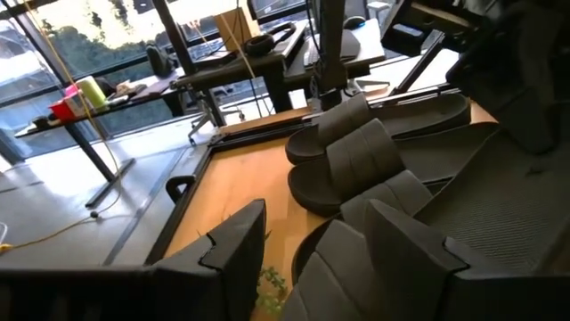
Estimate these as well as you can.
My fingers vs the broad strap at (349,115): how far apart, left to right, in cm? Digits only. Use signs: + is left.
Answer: -6.5
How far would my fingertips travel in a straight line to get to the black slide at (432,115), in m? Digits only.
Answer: 0.328
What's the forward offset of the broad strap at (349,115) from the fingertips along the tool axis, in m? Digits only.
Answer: 0.257
